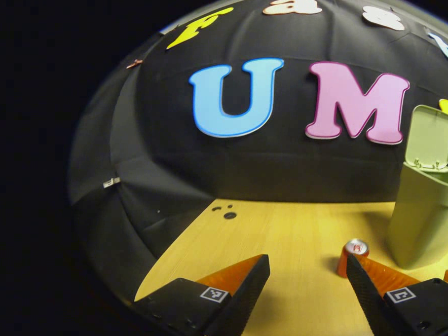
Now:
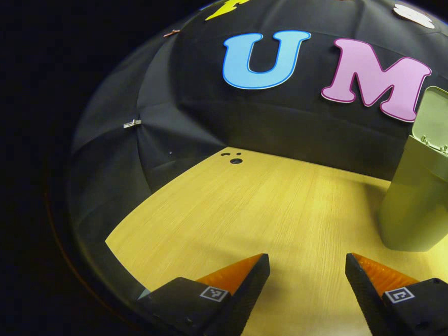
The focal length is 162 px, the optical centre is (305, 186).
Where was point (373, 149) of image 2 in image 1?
[367, 178]
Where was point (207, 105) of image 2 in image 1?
[185, 157]
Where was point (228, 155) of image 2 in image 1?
[220, 210]
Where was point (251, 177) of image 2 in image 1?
[252, 231]
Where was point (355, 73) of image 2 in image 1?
[336, 103]
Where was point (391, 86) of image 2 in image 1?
[374, 111]
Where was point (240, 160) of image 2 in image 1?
[234, 214]
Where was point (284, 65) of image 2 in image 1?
[260, 104]
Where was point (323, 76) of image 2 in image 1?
[303, 110]
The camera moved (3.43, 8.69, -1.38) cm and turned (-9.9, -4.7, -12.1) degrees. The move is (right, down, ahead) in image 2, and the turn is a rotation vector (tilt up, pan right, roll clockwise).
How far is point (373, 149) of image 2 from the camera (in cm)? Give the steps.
In image 1: (367, 178)
Lens distortion: too large to triangulate
Depth ≈ 59.6 cm
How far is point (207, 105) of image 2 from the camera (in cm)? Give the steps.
In image 1: (185, 157)
Lens distortion: too large to triangulate
Depth ≈ 54.9 cm
